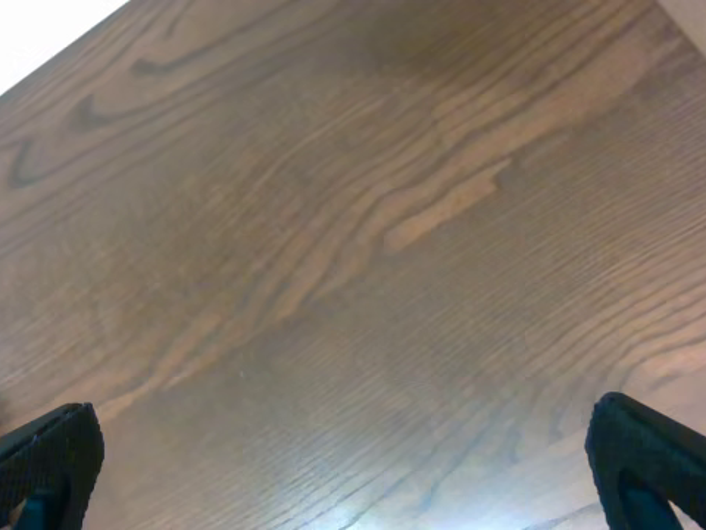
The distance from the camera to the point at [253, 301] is 15.8 inches.
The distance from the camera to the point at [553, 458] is 13.7 inches.
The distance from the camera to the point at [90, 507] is 3.2 inches.
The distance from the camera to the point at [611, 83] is 14.5 inches.
